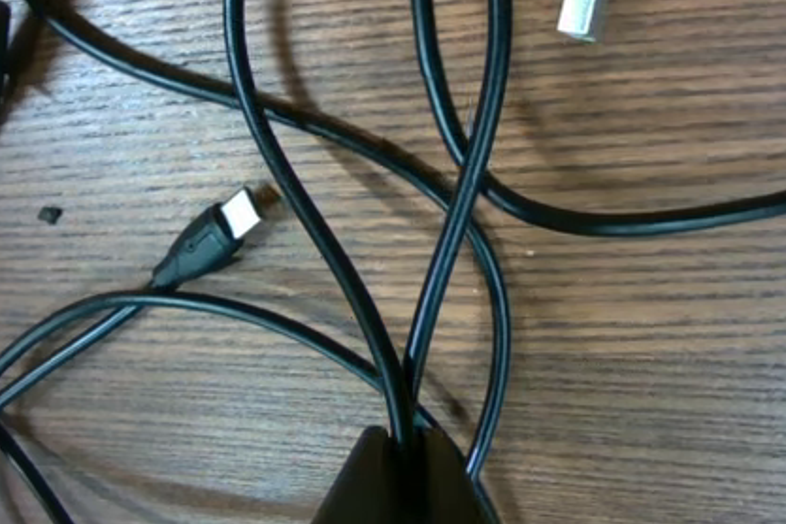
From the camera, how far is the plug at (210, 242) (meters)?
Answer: Around 0.118 metres.
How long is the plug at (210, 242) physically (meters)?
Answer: Probably 0.029 metres.
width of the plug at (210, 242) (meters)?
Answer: Around 0.011 metres, I'd say.
